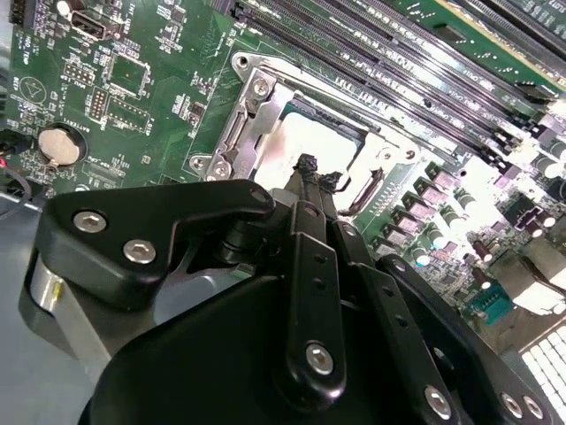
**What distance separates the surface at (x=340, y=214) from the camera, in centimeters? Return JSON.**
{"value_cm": 19.5}

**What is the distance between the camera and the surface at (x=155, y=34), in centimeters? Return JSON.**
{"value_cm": 15.3}

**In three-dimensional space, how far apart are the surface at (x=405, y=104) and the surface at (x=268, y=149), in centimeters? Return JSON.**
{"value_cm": 6.8}

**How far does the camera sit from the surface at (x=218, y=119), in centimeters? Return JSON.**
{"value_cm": 17.2}

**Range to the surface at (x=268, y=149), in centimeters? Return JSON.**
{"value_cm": 17.2}

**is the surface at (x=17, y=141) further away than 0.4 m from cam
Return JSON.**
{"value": false}

